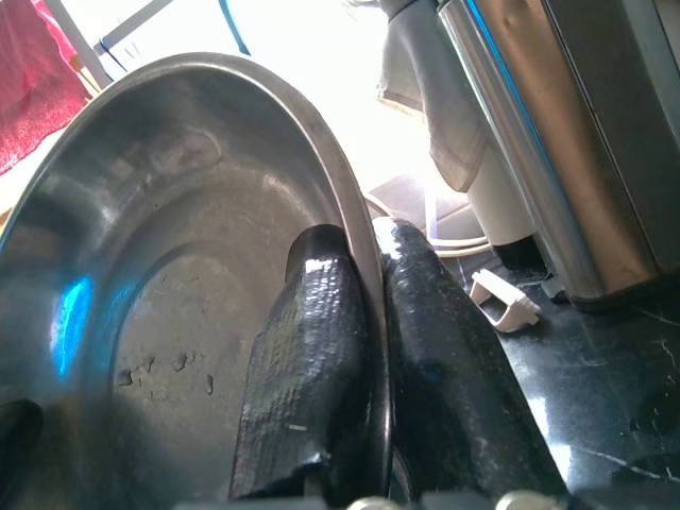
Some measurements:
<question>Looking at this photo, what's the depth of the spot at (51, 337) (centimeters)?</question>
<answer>17.1 centimeters</answer>
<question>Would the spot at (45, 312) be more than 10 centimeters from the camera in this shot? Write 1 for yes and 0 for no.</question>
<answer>1</answer>
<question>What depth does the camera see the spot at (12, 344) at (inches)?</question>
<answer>6.4 inches</answer>
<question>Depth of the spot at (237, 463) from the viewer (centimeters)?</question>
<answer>5.5 centimeters</answer>
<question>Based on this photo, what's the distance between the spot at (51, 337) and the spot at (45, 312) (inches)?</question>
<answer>0.4 inches</answer>
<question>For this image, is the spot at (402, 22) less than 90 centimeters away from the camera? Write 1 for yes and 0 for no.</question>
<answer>1</answer>
